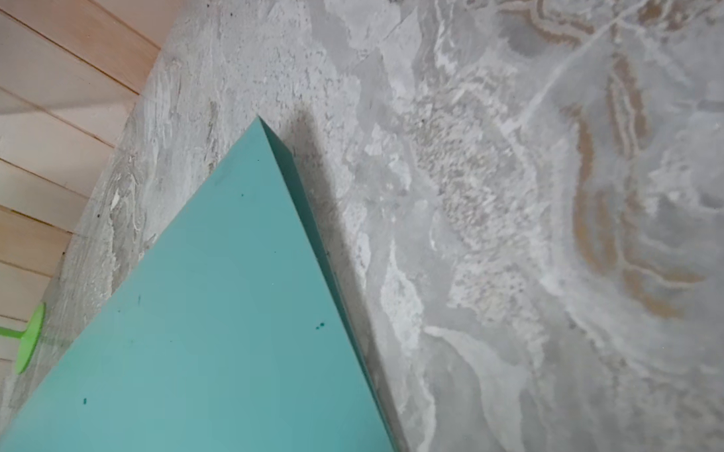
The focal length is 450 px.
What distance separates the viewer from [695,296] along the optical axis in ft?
0.261

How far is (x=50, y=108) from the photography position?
49.4cm

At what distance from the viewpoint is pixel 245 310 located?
16.9 centimetres

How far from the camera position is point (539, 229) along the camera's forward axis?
4.12 inches

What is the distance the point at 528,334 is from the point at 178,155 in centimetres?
27.5

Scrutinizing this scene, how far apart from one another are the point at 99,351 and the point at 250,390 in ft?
0.499

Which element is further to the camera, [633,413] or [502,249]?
[502,249]

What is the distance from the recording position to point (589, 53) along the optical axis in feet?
0.373

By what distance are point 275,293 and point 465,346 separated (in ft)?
0.258

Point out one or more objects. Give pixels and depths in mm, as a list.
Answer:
- folder (187,370): 181 mm

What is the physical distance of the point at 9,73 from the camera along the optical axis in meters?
0.467

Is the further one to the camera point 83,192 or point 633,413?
point 83,192

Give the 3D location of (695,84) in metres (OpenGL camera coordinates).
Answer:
(0.066, 0.026, -0.094)

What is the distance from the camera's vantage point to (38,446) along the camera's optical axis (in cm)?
26.3

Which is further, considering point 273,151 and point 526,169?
point 273,151

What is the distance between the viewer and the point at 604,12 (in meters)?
0.115

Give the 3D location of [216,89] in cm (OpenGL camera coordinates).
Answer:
(-9.6, 8.2, -29.9)

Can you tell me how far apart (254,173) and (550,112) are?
12.4 cm
